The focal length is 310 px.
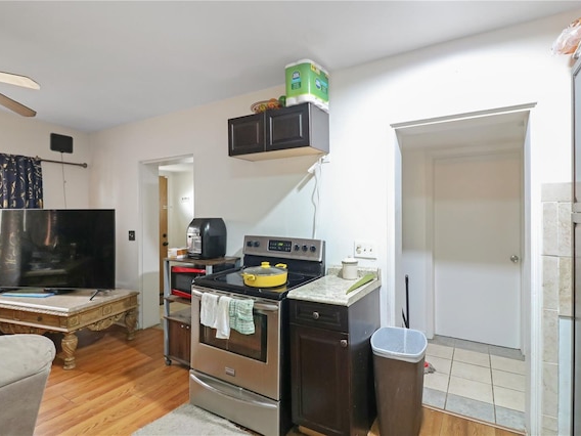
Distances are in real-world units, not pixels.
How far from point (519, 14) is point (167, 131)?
122 inches

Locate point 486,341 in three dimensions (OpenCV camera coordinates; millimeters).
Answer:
(1991, 1251, 3080)

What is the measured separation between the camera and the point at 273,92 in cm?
265

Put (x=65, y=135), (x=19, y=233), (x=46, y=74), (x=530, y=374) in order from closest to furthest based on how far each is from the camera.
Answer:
(x=530, y=374) < (x=46, y=74) < (x=19, y=233) < (x=65, y=135)

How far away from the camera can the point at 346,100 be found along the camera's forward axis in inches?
89.0

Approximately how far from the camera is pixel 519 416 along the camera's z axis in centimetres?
198

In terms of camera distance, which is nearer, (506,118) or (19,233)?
(506,118)

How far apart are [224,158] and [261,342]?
1.77 m

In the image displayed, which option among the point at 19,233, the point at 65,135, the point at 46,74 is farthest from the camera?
the point at 65,135

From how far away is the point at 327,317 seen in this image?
1701 mm

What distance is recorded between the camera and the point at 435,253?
10.9 ft

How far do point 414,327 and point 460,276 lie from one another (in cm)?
72

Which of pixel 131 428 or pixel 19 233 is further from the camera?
pixel 19 233

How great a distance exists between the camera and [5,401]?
0.91 metres

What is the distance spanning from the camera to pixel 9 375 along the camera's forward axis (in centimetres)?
91

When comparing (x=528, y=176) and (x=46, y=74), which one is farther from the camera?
(x=46, y=74)

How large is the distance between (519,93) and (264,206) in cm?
192

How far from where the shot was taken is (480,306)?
3.09 metres

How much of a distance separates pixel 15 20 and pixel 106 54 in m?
0.46

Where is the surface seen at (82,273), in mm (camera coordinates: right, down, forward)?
(-2062, 554, 3140)

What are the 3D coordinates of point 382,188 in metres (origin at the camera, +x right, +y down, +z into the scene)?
(0.64, -0.20, 2.12)

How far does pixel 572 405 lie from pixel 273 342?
162 centimetres

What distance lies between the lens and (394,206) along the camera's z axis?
2.09 metres
